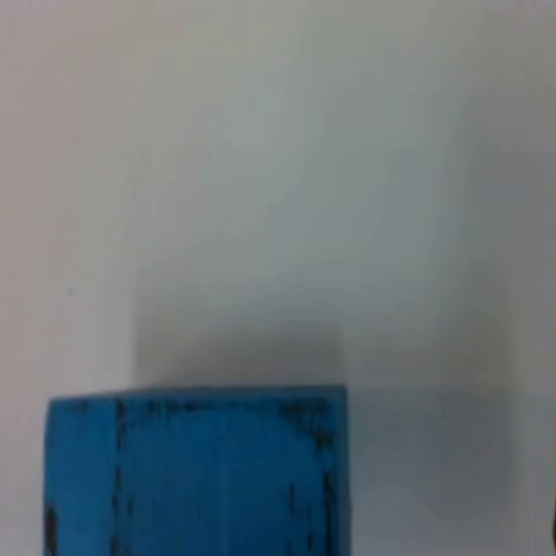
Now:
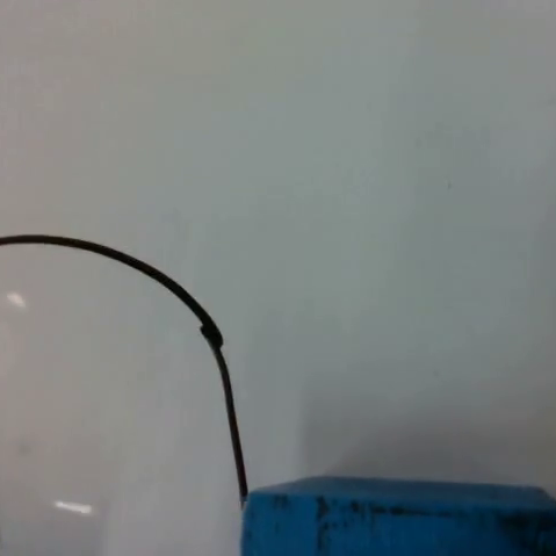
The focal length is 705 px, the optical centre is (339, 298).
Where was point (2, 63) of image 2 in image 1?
out of view
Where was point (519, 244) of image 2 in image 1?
[148, 158]
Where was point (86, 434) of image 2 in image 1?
out of view
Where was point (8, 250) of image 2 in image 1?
out of view
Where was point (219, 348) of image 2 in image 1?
out of view
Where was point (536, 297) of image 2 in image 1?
[163, 208]
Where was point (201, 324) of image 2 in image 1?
out of view
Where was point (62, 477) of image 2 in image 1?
out of view
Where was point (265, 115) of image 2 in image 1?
out of view
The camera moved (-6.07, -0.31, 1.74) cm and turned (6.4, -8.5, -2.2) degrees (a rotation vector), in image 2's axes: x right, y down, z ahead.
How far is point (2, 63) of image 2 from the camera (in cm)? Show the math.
Same point in image 1: out of view, so can't triangulate
Estimated depth ≈ 20.6 cm
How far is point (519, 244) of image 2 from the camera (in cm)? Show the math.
Same point in image 1: (148, 158)
Lens distortion: small
Corrected for the turn = (148, 158) rotated by (-6.4, 8.5, 2.2) degrees = (263, 236)
Disparity in x = 263 - 519 = -256 px
Pixels from centre = 263 - 339 = -76 px
Depth = (focal length * move right - pixels from centre * move ahead) / disparity = (705 * (-6.07) - (-76) * 1.74) / (-256) = (-4279.35 - (-132.24)) / (-256) = -4147.11 / (-256) = 16.2 cm
